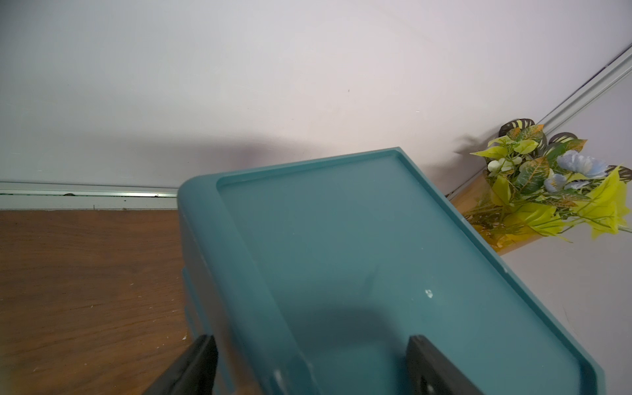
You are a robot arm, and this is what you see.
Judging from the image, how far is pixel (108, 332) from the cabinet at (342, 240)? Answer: 0.264 meters
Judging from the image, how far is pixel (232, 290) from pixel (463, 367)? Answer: 0.116 meters
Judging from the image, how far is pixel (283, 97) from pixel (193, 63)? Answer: 0.102 meters
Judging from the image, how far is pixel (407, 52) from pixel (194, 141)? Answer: 0.298 meters
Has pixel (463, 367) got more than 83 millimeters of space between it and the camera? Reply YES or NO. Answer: YES
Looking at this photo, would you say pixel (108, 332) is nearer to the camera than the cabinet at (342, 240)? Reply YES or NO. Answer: NO
